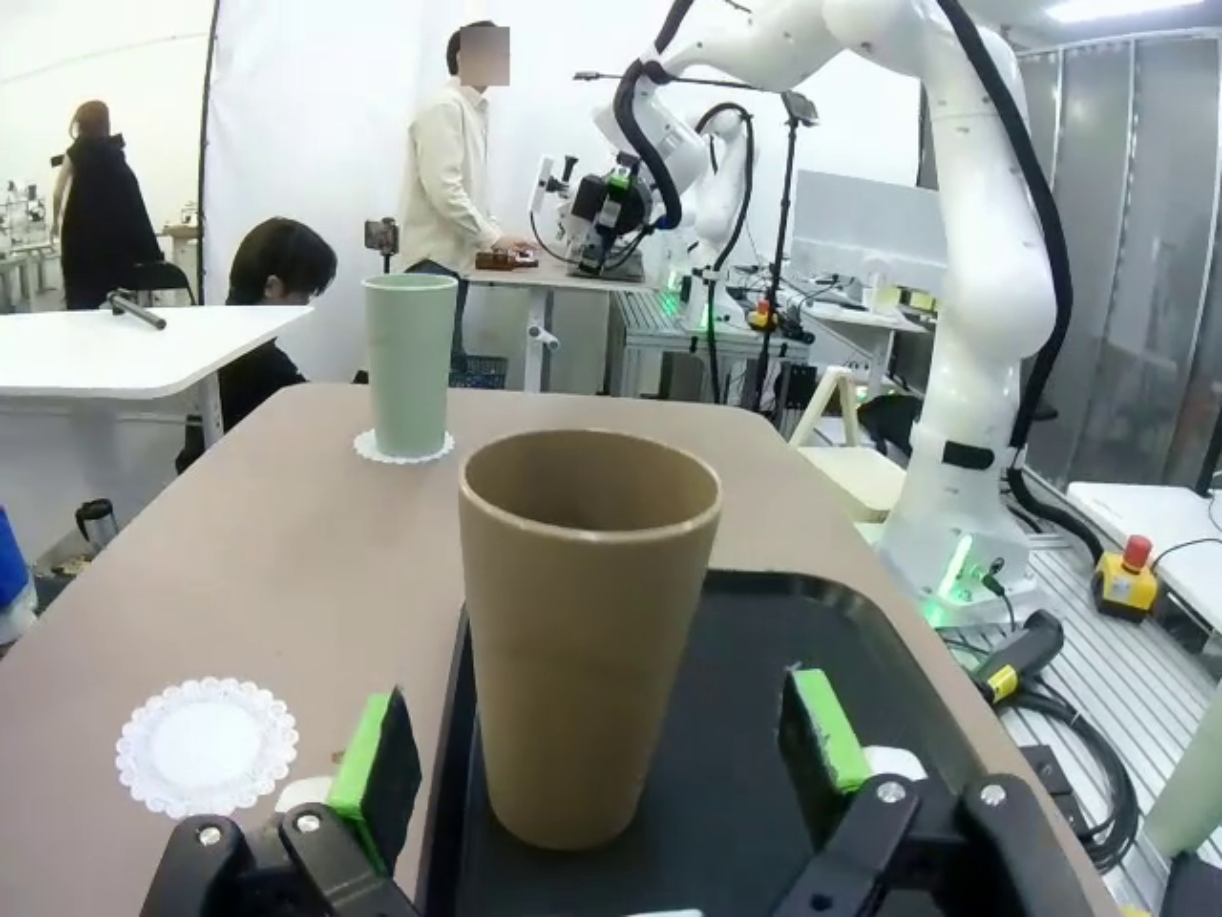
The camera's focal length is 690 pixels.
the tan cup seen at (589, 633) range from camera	20.1 centimeters
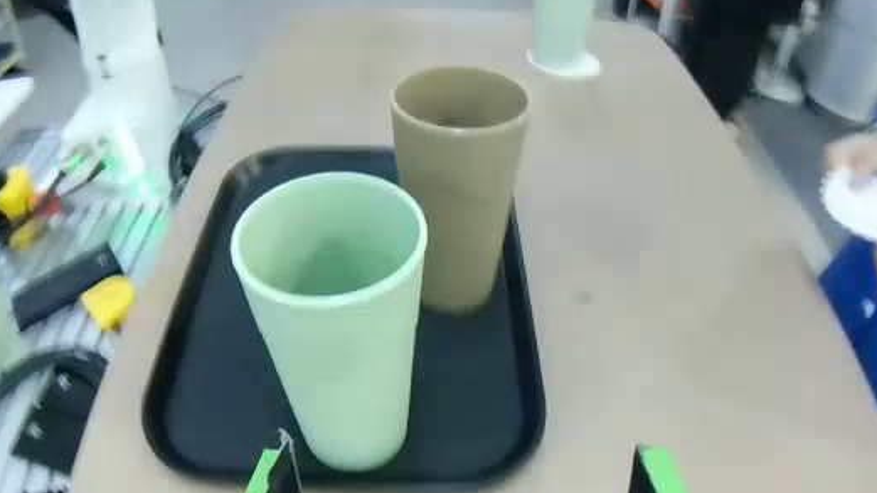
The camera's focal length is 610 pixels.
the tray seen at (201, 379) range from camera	39.2 centimeters
